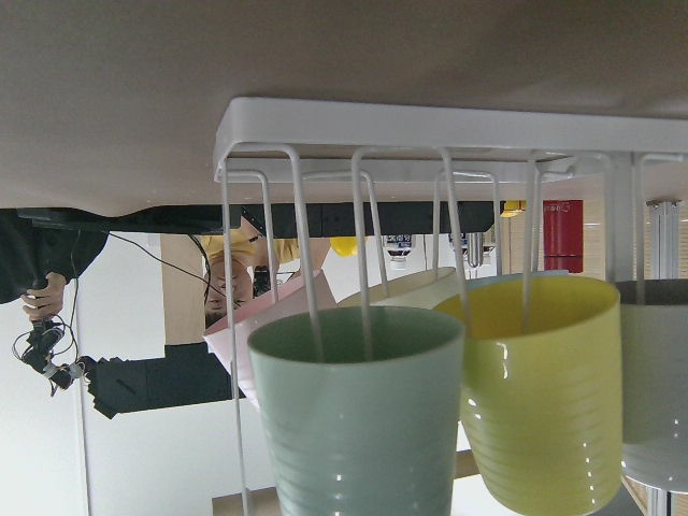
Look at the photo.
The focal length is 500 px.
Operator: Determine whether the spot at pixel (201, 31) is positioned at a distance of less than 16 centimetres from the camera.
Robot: yes
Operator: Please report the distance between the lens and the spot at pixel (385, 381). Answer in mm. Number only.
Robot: 139
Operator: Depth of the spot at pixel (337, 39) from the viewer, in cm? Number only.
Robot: 11.6
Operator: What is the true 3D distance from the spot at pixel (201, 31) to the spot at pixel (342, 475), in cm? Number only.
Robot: 12.2
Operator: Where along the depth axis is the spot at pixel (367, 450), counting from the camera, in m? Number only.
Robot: 0.143
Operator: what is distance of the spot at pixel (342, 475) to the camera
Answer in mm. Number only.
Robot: 146
